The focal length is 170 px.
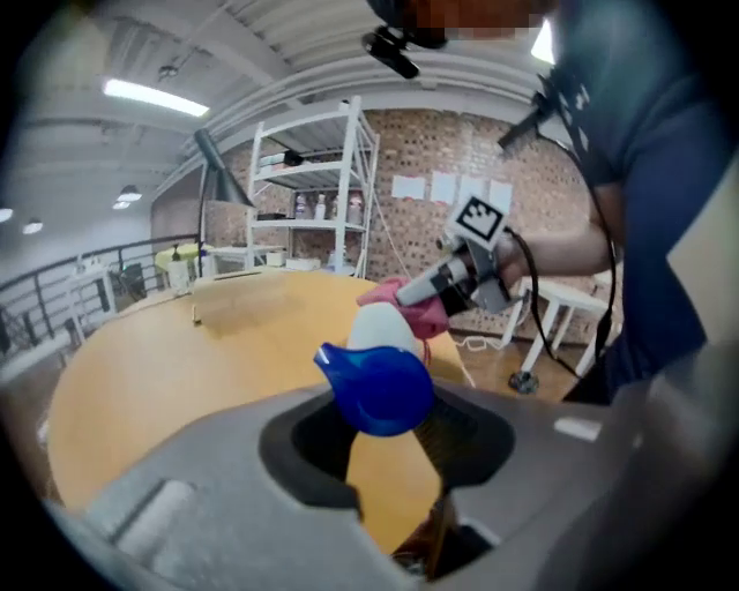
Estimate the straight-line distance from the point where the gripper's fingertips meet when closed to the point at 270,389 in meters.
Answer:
0.196

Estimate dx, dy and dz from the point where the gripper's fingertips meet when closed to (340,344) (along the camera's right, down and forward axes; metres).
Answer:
(-0.080, 0.046, 0.211)

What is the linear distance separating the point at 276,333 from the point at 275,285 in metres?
0.156

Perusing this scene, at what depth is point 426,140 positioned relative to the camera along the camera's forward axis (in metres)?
1.321

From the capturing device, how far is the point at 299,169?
1.074 metres

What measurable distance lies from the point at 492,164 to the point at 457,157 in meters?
0.342

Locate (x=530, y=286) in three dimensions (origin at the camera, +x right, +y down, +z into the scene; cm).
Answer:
(150.2, -5.7, 138.4)

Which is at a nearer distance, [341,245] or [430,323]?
[430,323]

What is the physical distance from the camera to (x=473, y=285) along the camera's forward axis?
0.704 feet

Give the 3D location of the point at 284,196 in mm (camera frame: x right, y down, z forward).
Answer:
(-1128, -1168, 1811)

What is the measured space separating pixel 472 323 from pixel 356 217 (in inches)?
64.45

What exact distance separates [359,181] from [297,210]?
580mm

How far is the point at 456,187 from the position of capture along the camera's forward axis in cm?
139.2

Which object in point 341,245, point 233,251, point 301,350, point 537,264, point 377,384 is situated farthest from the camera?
point 233,251

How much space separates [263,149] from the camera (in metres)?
1.676

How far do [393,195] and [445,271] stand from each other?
1.621m

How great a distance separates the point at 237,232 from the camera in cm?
207.0

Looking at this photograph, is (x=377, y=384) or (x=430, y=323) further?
(x=430, y=323)

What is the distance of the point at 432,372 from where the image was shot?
0.258m

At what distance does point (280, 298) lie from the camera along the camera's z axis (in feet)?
1.434

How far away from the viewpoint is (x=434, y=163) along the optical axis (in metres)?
1.374

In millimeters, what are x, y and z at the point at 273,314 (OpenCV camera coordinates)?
(-260, 55, 393)

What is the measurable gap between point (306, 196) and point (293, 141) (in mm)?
597

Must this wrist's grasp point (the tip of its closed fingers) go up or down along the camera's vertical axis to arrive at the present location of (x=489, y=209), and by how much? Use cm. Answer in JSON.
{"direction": "up", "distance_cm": 15.9}

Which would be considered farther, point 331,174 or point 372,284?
point 331,174

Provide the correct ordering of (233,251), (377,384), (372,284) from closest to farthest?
1. (377,384)
2. (372,284)
3. (233,251)

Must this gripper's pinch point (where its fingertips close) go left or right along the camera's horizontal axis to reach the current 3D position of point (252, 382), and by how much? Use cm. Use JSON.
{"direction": "left", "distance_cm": 18.7}
